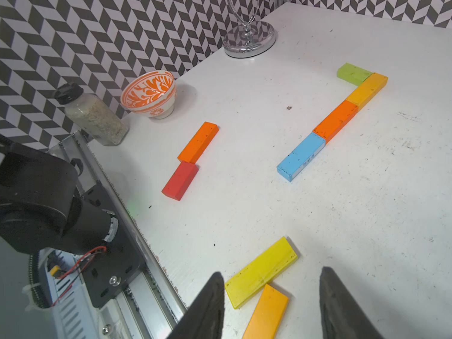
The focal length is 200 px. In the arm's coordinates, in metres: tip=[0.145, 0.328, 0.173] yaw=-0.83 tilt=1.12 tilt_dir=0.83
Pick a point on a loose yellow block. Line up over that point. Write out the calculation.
Loose yellow block: pixel (252, 277)
Spot straight below the gripper: (286, 309)
Gap right in the image ≈ -0.036 m
Gap up in the image ≈ 0.029 m
Image right, in the arm's axes = (cos(yaw), sin(yaw)) = (cos(-0.83), sin(-0.83)) = (0.675, -0.738)
Image up, in the arm's axes = (-sin(yaw), cos(yaw)) = (0.738, 0.675)
Move = gap right × image right + gap up × image up = -0.036 × (0.675, -0.738) + 0.029 × (0.738, 0.675) = (-0.003, 0.046) m
New position = tip + move = (0.145, 0.328) + (-0.003, 0.046) = (0.142, 0.374) m
Distance to move = √((-0.003)² + 0.046²) = 0.046 m
Lined up already (within 0.02 m)? 0.046 ≥ 0.02, so no
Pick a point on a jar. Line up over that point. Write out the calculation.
Jar: pixel (94, 116)
Spot straight below the gripper: (286, 309)
Gap right in the image ≈ -0.327 m
Gap up in the image ≈ 0.274 m
Image right, in the arm's axes = (cos(yaw), sin(yaw)) = (cos(-0.83), sin(-0.83)) = (0.675, -0.738)
Image up, in the arm's axes = (-sin(yaw), cos(yaw)) = (0.738, 0.675)
Move = gap right × image right + gap up × image up = -0.327 × (0.675, -0.738) + 0.274 × (0.738, 0.675) = (-0.019, 0.426) m
New position = tip + move = (0.145, 0.328) + (-0.019, 0.426) = (0.126, 0.754) m
Distance to move = √((-0.019)² + 0.426²) = 0.426 m
Lined up already (within 0.02 m)? 0.426 ≥ 0.02, so no
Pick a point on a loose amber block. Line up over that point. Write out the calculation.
Loose amber block: pixel (266, 314)
Spot straight below the gripper: (286, 309)
Gap right in the image ≈ -0.020 m
Gap up in the image ≈ -0.004 m
Image right, in the arm's axes = (cos(yaw), sin(yaw)) = (cos(-0.83), sin(-0.83)) = (0.675, -0.738)
Image up, in the arm's axes = (-sin(yaw), cos(yaw)) = (0.738, 0.675)
Move = gap right × image right + gap up × image up = -0.020 × (0.675, -0.738) + (-0.004) × (0.738, 0.675) = (-0.016, 0.012) m
New position = tip + move = (0.145, 0.328) + (-0.016, 0.012) = (0.129, 0.340) m
Distance to move = √((-0.016)² + 0.012²) = 0.02000 m
Lined up already (within 0.02 m)? 0.02000 ≥ 0.02, so no
